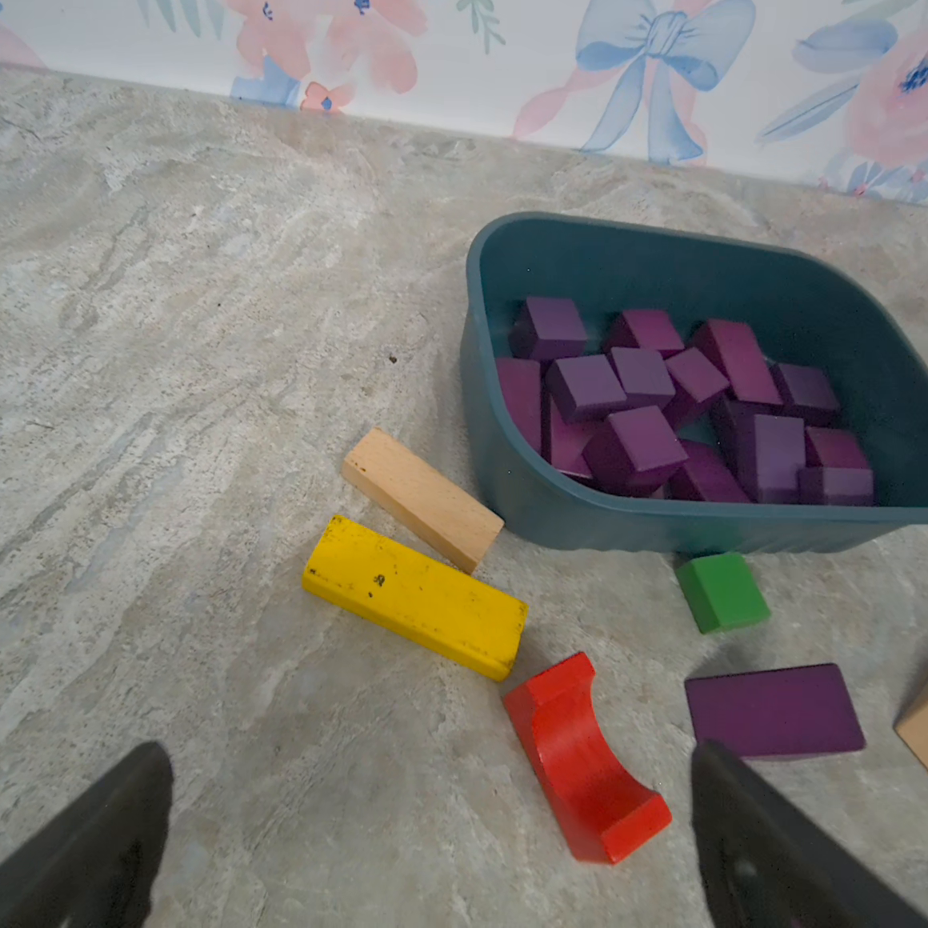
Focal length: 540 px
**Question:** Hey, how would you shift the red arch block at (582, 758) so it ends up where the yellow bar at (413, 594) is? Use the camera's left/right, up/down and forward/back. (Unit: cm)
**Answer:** left 6.4 cm / up 5.3 cm / forward 1.5 cm

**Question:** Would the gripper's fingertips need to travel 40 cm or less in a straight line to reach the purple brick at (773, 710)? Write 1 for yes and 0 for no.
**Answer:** 1

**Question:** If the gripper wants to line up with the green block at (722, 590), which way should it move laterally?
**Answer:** right

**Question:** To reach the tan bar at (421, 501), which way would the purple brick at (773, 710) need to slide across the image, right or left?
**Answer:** left

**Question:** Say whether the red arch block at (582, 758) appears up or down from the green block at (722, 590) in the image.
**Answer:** down

